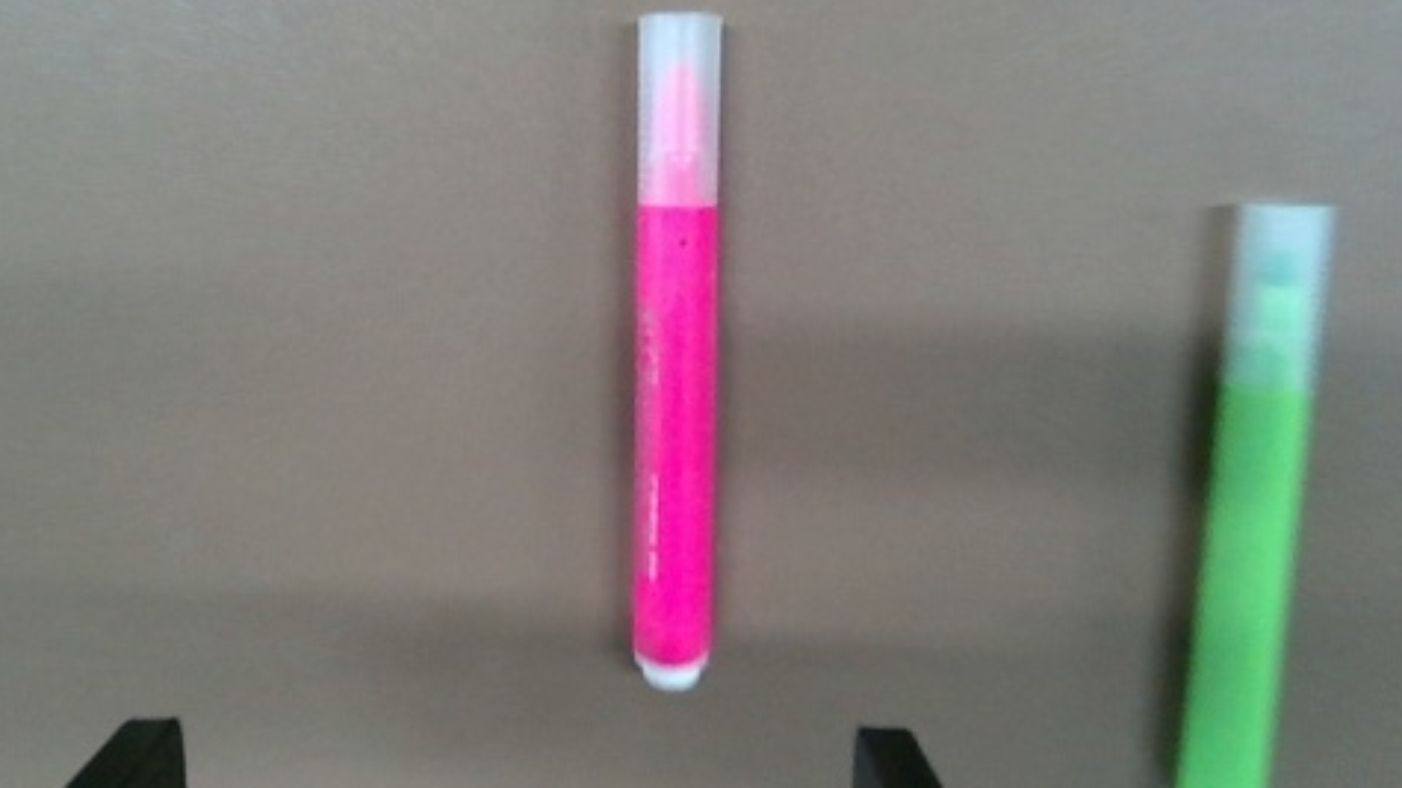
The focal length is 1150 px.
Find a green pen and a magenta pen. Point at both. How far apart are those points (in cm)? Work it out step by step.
Green pen: at (1252, 515), depth ≈ 22.3 cm
Magenta pen: at (674, 382), depth ≈ 21.9 cm
Gap in the image plane ≈ 11.7 cm
Depth gap = 22.3 − 21.9 = 0.4 cm
Straight-line distance = √(gap in the image plane² + depth gap²) = √(11.7² + 0.4²) = 11.7 cm
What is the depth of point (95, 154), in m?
0.23
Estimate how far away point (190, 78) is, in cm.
22.3
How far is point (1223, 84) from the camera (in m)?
0.22
